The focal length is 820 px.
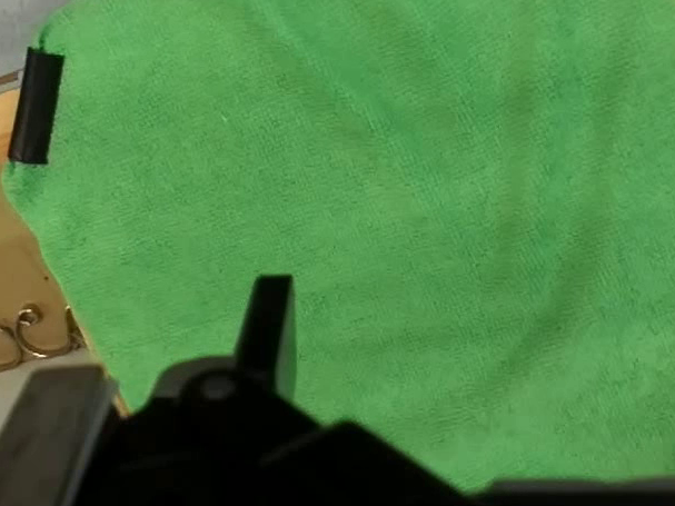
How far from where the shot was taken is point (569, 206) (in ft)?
1.084

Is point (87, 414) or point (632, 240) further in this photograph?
point (632, 240)

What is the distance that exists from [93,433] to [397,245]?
0.823 ft

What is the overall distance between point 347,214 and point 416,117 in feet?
0.169

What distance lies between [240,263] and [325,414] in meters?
0.082

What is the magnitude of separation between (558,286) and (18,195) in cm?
23.8

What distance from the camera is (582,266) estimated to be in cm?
33.9

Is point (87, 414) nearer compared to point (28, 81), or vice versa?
point (87, 414)

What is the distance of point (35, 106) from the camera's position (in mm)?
351

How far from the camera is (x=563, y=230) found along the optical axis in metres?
0.335

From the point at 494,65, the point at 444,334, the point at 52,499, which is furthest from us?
the point at 444,334

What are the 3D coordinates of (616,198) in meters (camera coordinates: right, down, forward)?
(0.114, -0.022, 0.326)

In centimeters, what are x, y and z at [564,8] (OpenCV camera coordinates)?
(8.7, -9.4, 30.4)

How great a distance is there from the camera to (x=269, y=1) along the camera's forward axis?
320 mm

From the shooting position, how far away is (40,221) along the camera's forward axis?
37.1 centimetres

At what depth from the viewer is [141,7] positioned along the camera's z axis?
13.11 inches

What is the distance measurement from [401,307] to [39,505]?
27.4 cm

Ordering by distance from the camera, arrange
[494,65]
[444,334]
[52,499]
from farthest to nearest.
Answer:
[444,334] → [494,65] → [52,499]

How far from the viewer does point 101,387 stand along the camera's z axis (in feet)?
0.377

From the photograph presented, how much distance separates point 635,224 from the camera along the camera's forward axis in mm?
328

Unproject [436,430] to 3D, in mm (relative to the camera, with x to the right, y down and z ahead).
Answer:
(46, 82, 380)

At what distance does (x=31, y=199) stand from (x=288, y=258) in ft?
0.381
